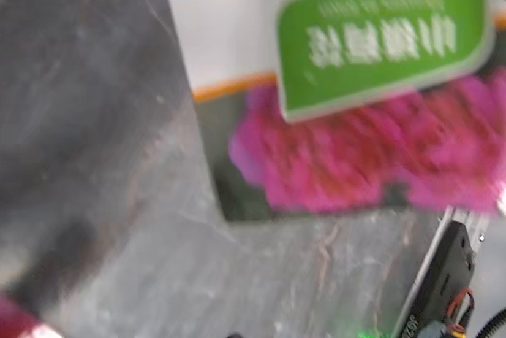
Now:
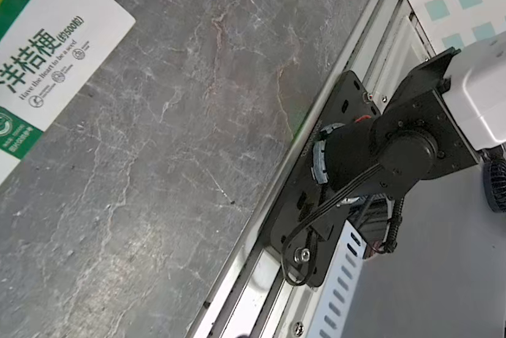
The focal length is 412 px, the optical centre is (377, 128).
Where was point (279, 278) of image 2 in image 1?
out of view
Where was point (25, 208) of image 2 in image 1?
out of view
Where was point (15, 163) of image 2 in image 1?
out of view
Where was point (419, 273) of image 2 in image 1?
out of view
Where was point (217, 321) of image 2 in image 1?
out of view
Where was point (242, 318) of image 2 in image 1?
out of view
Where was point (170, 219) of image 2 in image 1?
out of view
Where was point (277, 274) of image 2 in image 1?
out of view
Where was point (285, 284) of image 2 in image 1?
out of view
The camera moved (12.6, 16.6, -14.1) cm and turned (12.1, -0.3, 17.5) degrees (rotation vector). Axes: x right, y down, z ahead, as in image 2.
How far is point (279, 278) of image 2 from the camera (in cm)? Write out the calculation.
In image 1: out of view, so can't triangulate
Depth ≈ 31.9 cm
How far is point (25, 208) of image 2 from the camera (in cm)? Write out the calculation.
In image 1: out of view, so can't triangulate
Depth ≈ 19.7 cm
